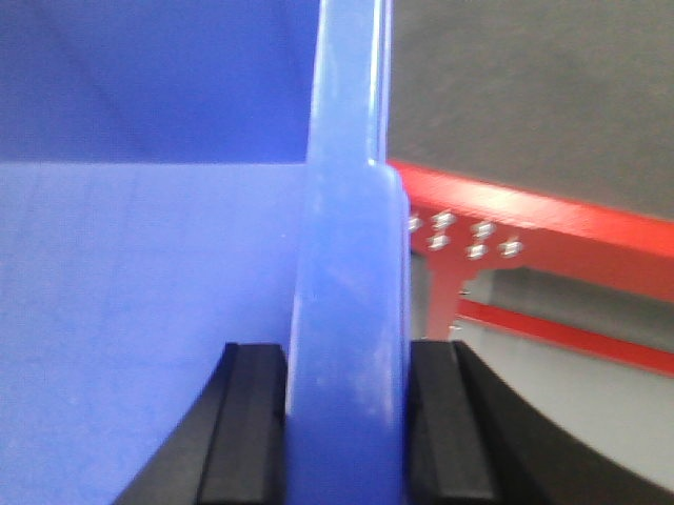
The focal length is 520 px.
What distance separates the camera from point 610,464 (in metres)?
0.07

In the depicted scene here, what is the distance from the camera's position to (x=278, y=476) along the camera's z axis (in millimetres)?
81

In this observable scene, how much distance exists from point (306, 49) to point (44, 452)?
236 millimetres

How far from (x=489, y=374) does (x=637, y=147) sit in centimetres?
54.8

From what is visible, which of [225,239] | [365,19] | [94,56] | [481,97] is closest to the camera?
[365,19]

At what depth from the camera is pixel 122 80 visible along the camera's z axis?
0.26 meters

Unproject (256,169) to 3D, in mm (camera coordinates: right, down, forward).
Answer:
(-49, -40, 317)

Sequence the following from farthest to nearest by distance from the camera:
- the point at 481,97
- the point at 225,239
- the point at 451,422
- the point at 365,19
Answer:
1. the point at 481,97
2. the point at 225,239
3. the point at 365,19
4. the point at 451,422

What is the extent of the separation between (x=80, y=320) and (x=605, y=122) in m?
0.53

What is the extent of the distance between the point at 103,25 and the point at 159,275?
130mm

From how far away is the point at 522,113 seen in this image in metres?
0.56

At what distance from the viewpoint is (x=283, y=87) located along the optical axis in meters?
0.26

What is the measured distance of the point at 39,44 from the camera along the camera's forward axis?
237mm

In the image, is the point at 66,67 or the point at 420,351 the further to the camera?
the point at 66,67

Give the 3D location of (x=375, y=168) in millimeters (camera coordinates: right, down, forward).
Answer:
(8, -14, 110)

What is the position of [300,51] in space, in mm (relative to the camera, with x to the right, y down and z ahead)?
(-16, -83, 233)

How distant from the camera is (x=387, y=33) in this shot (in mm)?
129

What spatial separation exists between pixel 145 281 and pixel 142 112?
9.2 centimetres

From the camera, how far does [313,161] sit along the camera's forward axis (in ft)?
0.37

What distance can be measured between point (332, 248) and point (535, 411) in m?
0.05

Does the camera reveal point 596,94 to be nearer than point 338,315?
No

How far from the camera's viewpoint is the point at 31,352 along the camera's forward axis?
0.934ft

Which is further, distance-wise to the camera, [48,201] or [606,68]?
[606,68]
